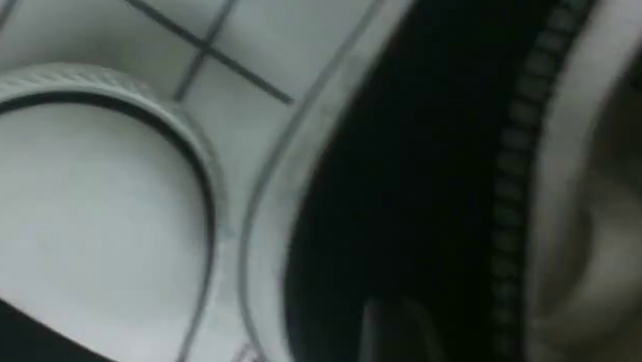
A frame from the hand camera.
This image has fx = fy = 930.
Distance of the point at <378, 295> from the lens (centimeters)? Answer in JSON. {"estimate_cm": 12.9}
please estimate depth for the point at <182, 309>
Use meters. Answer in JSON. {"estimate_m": 0.192}
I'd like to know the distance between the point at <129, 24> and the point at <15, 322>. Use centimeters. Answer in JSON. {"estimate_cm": 9.0}
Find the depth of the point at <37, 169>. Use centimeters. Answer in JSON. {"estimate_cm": 17.6}
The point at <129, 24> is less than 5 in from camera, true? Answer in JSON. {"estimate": false}
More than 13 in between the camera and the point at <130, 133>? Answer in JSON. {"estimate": false}
